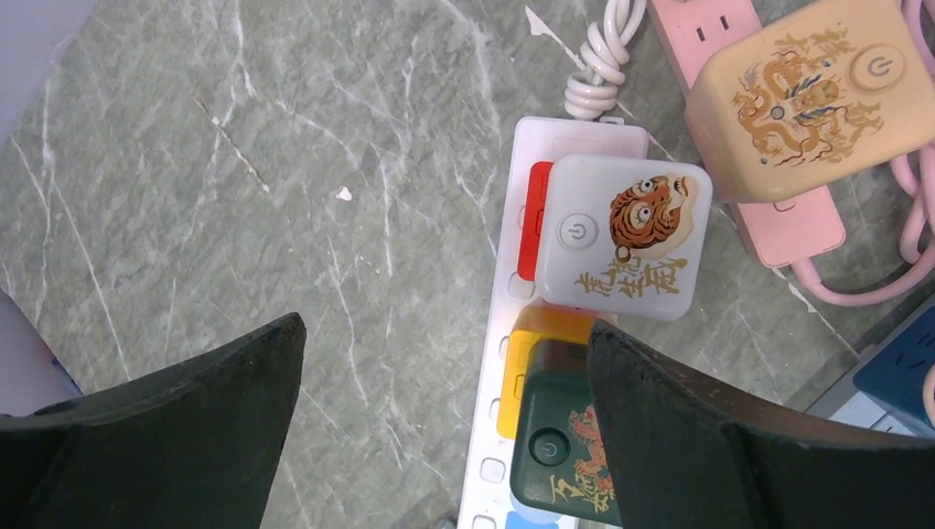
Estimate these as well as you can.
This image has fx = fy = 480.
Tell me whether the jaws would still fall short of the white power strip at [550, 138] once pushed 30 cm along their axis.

No.

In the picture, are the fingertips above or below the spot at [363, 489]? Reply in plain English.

The fingertips appear above the spot at [363, 489] in the picture.

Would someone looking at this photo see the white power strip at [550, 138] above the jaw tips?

Yes.

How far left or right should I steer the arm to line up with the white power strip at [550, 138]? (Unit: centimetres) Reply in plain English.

Taken left-right from the claw, the white power strip at [550, 138] is located 5.5 cm right.

